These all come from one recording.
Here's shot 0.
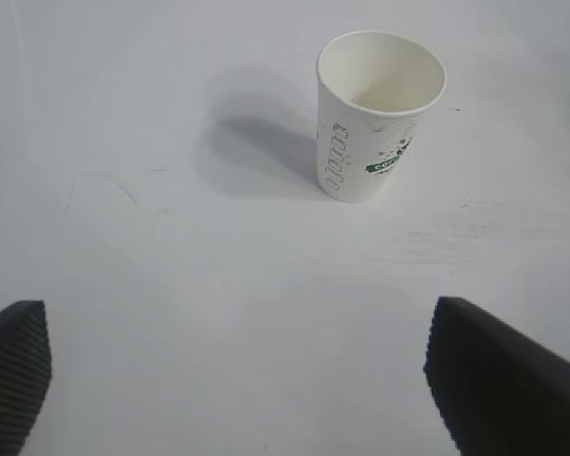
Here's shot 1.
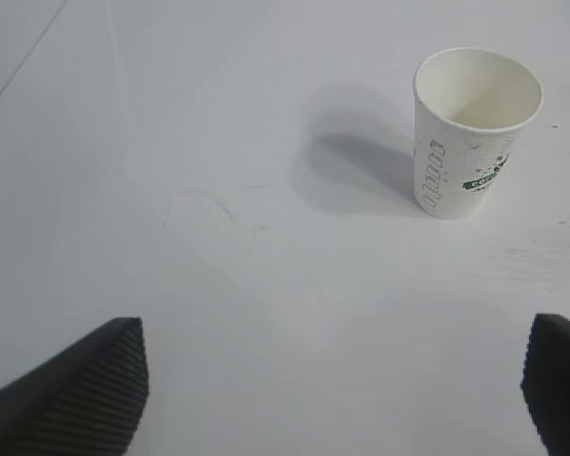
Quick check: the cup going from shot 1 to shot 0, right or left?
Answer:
Left
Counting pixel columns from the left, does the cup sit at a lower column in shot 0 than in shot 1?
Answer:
Yes
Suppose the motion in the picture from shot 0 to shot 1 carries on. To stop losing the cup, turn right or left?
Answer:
Right
